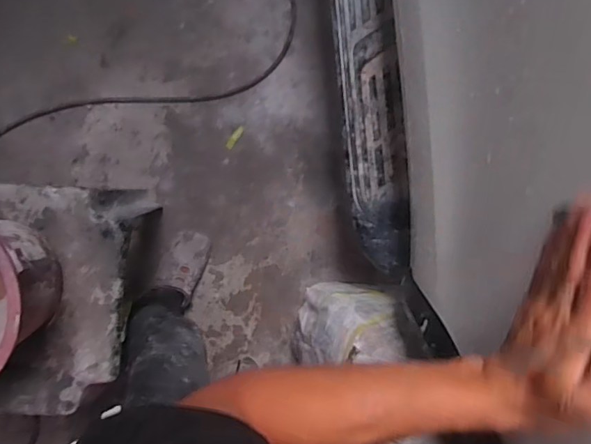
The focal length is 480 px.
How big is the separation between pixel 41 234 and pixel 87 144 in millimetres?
518

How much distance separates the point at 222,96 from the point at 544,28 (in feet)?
3.439

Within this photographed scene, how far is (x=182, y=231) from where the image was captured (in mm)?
1293

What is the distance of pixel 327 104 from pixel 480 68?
908 mm

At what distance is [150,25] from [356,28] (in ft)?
2.268

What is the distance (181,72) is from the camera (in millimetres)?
1338

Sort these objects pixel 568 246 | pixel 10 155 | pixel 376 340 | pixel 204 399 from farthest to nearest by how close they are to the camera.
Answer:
1. pixel 10 155
2. pixel 376 340
3. pixel 204 399
4. pixel 568 246

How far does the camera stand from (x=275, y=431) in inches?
14.85

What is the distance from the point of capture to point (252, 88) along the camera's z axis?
4.445 ft

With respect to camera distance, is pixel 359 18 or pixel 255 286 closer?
pixel 359 18

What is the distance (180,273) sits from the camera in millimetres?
1267

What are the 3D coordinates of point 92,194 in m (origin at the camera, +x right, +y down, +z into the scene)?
(-0.376, -0.050, 0.857)

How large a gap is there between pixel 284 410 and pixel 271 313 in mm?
1006

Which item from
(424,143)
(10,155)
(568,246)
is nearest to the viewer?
(568,246)

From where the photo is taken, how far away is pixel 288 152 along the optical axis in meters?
1.362

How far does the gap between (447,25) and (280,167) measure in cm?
82.2

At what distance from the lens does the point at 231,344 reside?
1366 millimetres

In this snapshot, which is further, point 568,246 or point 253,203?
point 253,203

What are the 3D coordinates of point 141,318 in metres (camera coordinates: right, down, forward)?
(-0.314, 0.194, 0.960)

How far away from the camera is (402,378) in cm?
39.5

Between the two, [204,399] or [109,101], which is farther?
[109,101]

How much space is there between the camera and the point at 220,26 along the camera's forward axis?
1339 millimetres

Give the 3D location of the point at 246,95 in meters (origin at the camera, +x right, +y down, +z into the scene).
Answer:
(-0.146, -0.363, 1.352)
